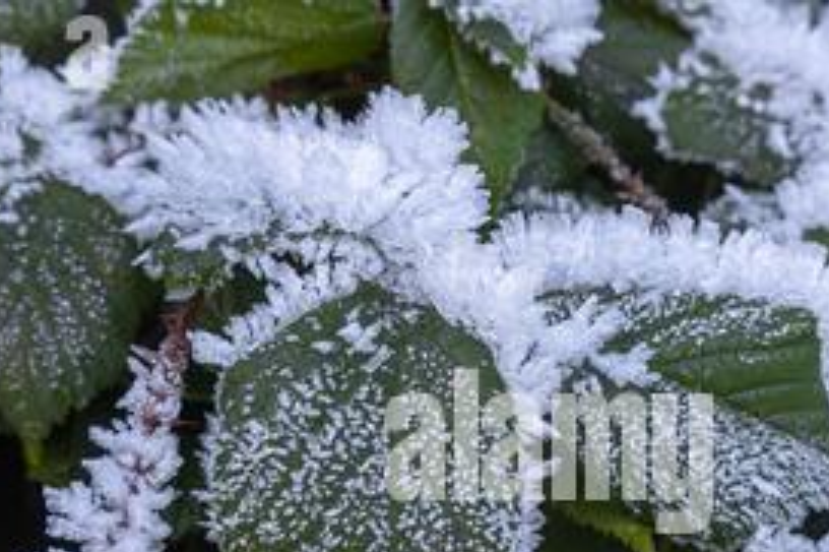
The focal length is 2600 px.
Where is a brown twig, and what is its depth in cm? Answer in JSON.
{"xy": [608, 160], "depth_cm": 48.4}
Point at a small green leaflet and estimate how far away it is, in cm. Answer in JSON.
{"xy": [342, 492], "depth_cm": 39.8}
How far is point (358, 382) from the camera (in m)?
0.407
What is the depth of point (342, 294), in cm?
41.8
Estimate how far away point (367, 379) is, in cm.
40.8
